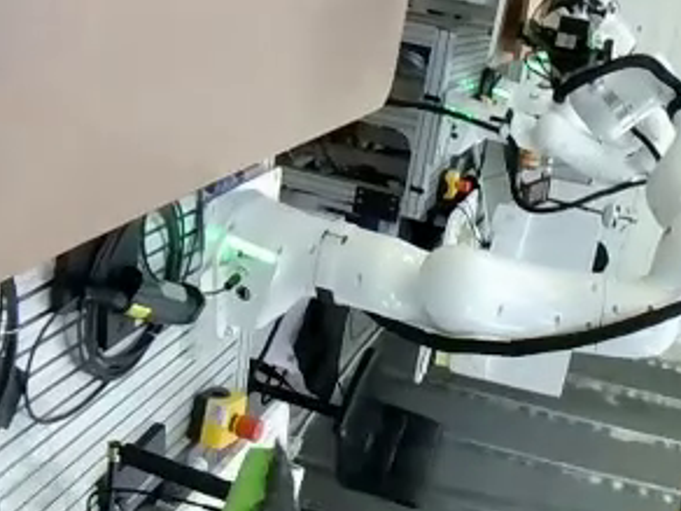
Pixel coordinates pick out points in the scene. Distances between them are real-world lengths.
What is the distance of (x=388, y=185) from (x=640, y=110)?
1.556 m

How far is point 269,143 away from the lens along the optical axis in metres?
0.873

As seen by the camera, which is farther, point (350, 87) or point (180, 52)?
point (350, 87)

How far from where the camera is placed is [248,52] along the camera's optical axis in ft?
2.504

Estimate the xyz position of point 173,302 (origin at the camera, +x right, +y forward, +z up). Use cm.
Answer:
(-19.7, 98.3, -5.5)

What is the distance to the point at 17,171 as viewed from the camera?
0.501 m

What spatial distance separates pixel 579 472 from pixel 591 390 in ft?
2.474

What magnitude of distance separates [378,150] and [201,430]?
164.4cm

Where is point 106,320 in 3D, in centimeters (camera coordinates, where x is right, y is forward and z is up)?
(-25.3, 88.6, -7.1)

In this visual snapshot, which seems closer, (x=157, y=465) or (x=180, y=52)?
(x=180, y=52)

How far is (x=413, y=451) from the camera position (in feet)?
13.163

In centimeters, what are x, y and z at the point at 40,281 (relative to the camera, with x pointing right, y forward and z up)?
(-29.3, 78.9, -2.7)

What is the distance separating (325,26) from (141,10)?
1.256ft

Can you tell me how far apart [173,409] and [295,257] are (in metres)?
0.275

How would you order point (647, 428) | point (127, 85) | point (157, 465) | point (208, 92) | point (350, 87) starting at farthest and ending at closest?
1. point (647, 428)
2. point (350, 87)
3. point (157, 465)
4. point (208, 92)
5. point (127, 85)

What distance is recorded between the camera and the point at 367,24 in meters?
1.064

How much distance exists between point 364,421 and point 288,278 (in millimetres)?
3001

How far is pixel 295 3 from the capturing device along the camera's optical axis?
0.832m

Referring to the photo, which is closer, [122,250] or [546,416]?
[122,250]

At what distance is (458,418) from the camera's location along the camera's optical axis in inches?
202.53

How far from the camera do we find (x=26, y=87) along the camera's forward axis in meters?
0.487

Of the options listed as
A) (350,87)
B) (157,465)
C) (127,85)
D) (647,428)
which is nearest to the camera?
(127,85)

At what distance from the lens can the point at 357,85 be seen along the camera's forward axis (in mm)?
1093
